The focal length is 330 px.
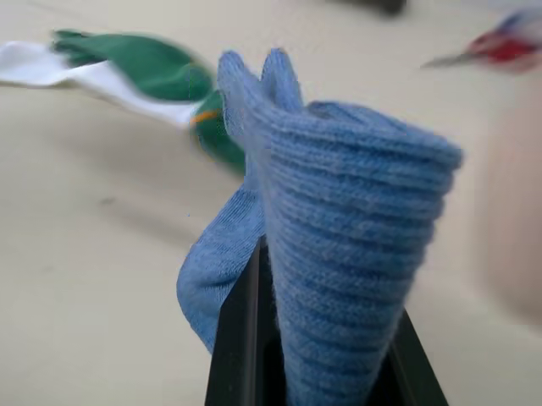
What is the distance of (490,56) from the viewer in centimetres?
38.9

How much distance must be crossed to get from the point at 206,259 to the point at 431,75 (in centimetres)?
35.4

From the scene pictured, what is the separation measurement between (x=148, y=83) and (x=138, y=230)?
0.167 meters

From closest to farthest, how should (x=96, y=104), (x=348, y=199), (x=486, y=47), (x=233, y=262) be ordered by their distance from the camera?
(x=348, y=199) < (x=233, y=262) < (x=96, y=104) < (x=486, y=47)

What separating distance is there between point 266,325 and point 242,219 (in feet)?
0.179

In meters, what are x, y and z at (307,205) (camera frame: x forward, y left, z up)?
(0.052, -0.006, -0.001)

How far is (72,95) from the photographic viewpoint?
1.042 ft

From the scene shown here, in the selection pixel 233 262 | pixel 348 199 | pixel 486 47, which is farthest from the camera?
pixel 486 47

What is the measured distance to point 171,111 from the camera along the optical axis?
0.302m

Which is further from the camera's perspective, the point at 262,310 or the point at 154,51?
the point at 154,51

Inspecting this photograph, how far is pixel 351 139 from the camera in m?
0.048

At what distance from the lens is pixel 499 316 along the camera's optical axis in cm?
19.0

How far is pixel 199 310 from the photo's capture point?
3.94 inches

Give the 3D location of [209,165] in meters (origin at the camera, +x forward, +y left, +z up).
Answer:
(0.260, 0.049, 0.029)

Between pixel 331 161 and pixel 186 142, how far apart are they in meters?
0.245

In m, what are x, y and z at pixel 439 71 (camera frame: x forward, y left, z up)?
(0.364, -0.186, 0.145)

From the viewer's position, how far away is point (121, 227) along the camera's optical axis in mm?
220

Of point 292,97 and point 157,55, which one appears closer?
point 292,97

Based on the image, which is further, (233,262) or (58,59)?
(58,59)

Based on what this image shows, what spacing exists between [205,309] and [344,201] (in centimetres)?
6.6

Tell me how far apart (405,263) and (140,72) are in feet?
1.102

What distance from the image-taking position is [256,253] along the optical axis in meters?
0.085

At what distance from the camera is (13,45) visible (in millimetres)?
348
